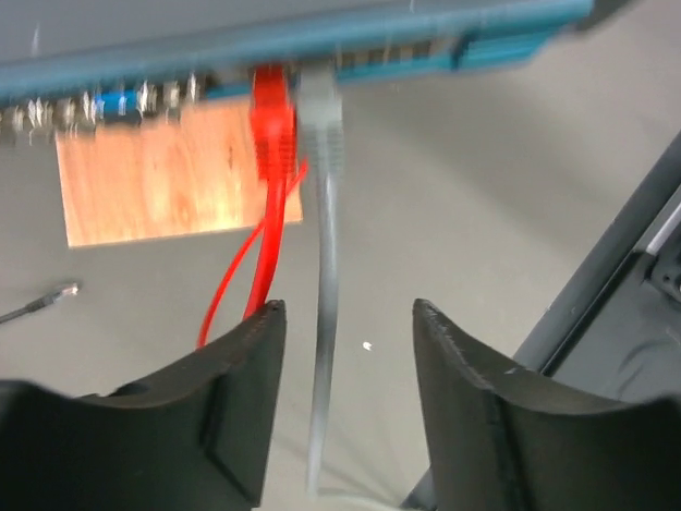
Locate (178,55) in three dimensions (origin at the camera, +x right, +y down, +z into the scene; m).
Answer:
(-0.039, -0.048, 0.102)

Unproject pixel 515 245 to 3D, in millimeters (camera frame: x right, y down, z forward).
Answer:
(165, -9, 398)

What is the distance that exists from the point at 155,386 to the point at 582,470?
2.64 inches

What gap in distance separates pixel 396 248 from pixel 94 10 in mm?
325

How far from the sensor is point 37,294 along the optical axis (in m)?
0.414

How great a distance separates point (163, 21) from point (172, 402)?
0.287 feet

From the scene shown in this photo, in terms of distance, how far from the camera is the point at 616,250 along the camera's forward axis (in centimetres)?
39.8

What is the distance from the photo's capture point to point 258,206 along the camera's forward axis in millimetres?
394

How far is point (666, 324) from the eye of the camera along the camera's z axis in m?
0.389

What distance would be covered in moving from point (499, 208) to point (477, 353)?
329 mm

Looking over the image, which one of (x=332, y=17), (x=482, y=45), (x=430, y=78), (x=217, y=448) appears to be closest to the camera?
(x=217, y=448)

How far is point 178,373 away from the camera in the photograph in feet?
0.279

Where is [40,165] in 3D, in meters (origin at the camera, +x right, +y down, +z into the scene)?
(-0.289, -0.087, 0.408)

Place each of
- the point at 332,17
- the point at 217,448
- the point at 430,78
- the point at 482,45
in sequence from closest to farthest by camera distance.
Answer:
the point at 217,448 < the point at 332,17 < the point at 482,45 < the point at 430,78

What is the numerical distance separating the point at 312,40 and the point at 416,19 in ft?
0.083

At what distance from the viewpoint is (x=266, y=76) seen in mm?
123

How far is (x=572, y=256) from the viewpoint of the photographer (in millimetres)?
397

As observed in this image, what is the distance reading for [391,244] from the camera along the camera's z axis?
40.1 cm

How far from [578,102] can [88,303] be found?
504 millimetres

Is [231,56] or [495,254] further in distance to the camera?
[495,254]

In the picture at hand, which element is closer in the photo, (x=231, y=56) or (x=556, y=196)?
(x=231, y=56)

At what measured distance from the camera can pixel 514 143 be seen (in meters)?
0.395

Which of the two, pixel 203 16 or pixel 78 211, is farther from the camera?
pixel 78 211
